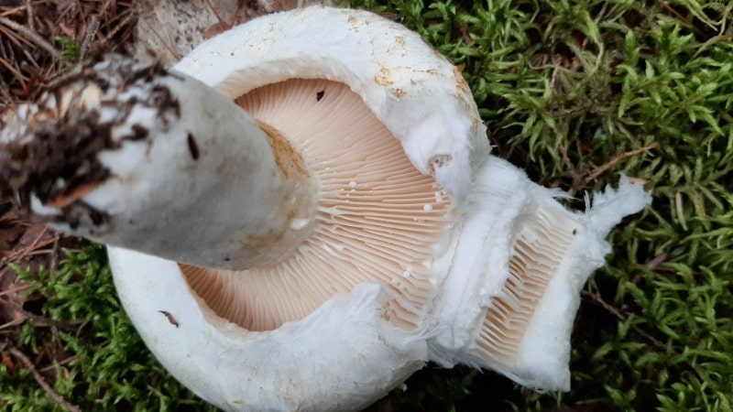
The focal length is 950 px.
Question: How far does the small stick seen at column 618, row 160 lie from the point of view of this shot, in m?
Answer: I'd say 0.276 m.

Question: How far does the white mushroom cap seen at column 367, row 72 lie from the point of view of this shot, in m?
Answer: I'd say 0.229 m.

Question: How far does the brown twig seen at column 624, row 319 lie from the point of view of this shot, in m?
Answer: I'd say 0.272 m.

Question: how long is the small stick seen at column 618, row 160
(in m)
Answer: 0.024 m or so.

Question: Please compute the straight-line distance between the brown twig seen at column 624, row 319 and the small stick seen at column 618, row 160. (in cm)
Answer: About 4.6 cm.

